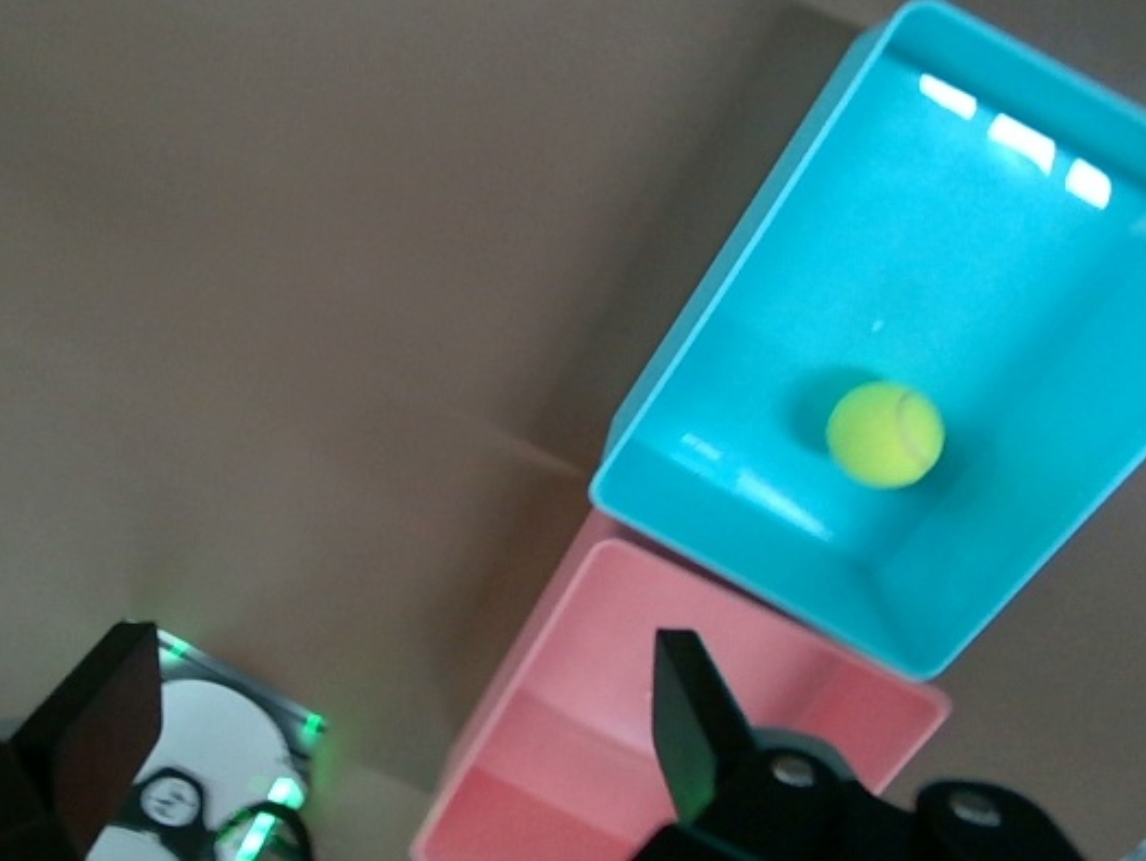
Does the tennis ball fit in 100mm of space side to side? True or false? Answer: true
